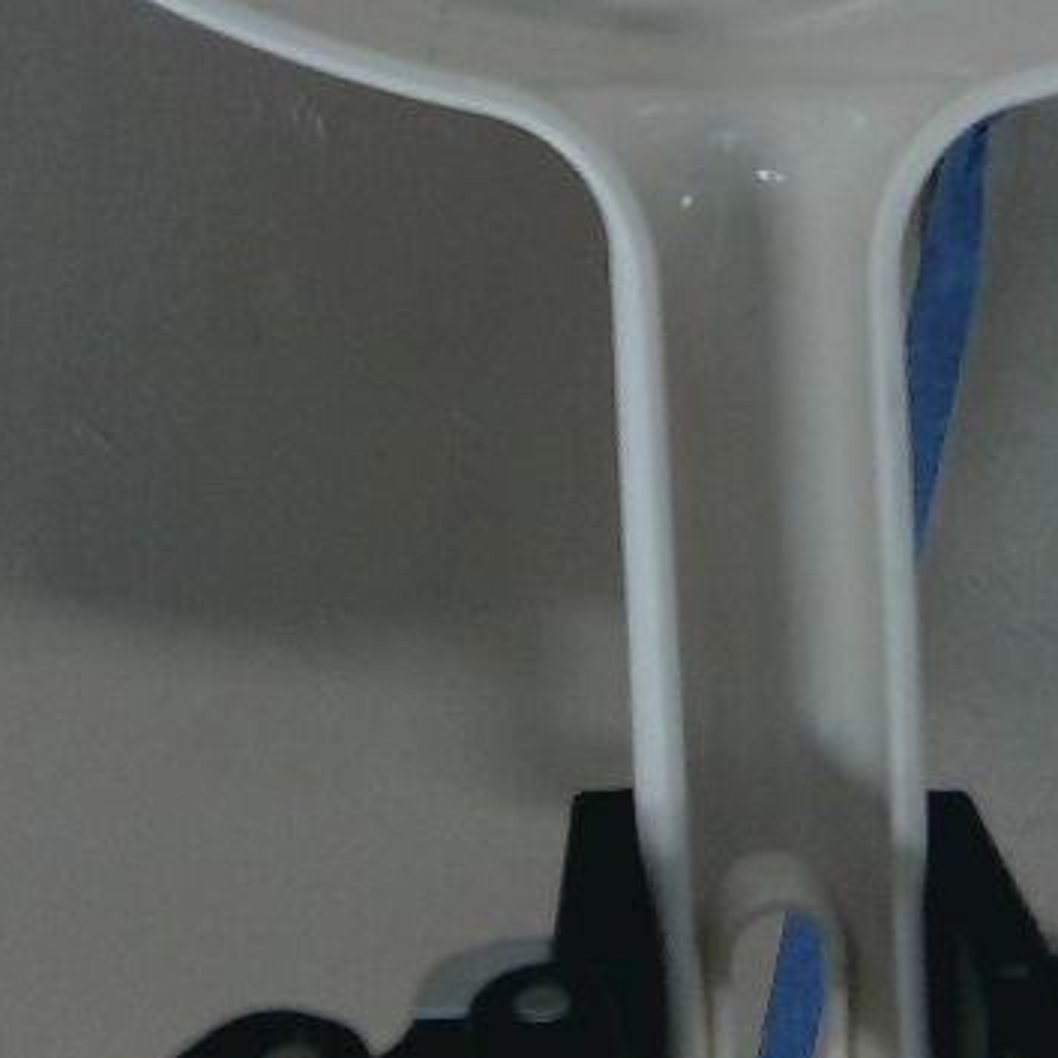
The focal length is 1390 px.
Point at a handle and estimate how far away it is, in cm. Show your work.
Location: (753, 211)
Edges: (747, 100), (750, 918)
Span in the image = sqrt((750 - 747)^2 + (918 - 100)^2) = 818 px
True span ≈ 8.6 cm
Depth = focal length * true span / span in the image = 1390 * 8.6 / 818 = 14.6 cm
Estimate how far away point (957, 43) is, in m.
0.171
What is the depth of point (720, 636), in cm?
14.6
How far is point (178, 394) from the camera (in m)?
0.207
